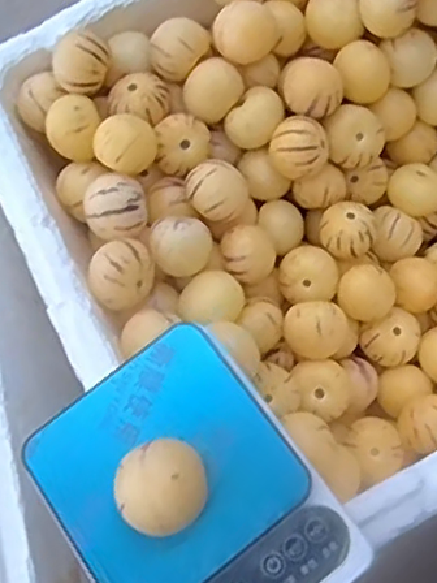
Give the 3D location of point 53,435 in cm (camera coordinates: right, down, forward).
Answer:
(-9.3, 8.1, 43.7)

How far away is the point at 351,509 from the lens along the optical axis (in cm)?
42.7

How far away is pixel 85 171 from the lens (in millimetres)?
548

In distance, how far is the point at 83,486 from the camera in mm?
425

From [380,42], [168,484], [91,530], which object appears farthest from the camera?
[380,42]

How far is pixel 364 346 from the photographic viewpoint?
58.3 cm

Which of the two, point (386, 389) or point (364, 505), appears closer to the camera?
point (364, 505)

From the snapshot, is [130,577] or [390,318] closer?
[130,577]

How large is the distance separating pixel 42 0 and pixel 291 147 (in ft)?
2.08

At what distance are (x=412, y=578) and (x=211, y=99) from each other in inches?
19.63

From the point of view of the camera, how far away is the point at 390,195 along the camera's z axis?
23.70 inches

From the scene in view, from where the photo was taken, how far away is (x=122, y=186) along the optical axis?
513 mm

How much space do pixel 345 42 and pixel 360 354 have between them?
0.821ft

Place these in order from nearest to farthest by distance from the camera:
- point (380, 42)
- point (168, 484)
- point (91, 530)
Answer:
point (168, 484)
point (91, 530)
point (380, 42)

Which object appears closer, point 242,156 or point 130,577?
point 130,577

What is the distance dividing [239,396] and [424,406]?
0.583 ft

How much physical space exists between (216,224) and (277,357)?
4.34 inches

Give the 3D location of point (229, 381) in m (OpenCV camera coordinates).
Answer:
(0.007, 0.051, 0.425)

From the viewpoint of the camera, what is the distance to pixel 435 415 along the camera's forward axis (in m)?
0.53

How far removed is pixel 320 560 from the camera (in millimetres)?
405

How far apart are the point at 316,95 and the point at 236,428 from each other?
0.26m

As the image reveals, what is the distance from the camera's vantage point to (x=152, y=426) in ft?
1.42

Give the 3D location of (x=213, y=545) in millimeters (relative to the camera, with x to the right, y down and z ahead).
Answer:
(-2, 134, 403)
